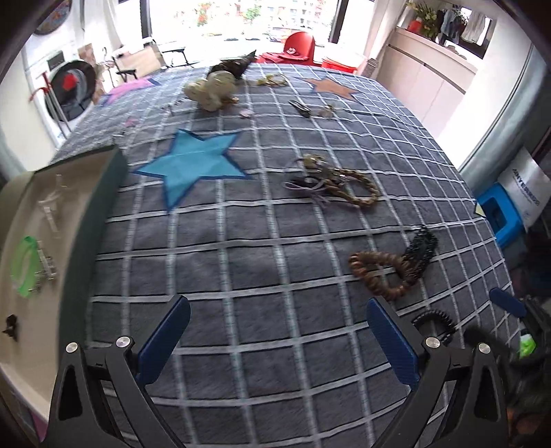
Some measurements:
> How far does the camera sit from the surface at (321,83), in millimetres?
358 millimetres
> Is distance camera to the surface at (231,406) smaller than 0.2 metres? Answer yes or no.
Yes
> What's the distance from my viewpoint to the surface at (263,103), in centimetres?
28.0 centimetres
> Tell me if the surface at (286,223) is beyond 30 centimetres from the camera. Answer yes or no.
No
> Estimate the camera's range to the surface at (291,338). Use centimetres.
13.4 centimetres
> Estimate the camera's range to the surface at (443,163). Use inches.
11.0 inches
